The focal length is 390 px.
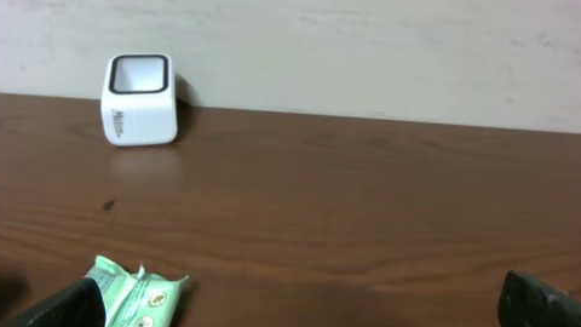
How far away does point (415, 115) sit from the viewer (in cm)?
60.7

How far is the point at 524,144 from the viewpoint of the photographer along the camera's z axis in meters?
0.555

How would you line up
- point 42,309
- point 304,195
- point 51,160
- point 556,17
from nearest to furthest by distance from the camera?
point 42,309, point 304,195, point 51,160, point 556,17

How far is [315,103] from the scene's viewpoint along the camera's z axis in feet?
2.005

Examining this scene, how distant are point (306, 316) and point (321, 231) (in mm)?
98

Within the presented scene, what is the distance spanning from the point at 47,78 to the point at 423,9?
1.902 feet

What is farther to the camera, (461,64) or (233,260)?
(461,64)

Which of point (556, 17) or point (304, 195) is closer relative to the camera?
point (304, 195)

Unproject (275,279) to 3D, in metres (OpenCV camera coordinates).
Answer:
(-0.012, 0.095, 0.321)

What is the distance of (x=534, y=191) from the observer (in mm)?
448

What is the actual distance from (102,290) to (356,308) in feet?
0.605

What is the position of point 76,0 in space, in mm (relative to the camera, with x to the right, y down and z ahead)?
(-305, -233, 561)

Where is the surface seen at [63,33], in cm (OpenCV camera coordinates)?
(-33.9, -19.5, 58.8)

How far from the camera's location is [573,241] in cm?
37.6

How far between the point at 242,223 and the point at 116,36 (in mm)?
383

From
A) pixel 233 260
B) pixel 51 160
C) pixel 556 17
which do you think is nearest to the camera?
pixel 233 260

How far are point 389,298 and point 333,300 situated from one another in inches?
1.76

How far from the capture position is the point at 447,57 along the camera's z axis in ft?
1.837

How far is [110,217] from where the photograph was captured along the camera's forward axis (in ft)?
1.245

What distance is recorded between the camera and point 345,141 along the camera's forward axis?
54.3cm

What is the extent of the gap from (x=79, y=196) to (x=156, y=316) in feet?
0.686

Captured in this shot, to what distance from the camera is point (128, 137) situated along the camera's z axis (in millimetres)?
493
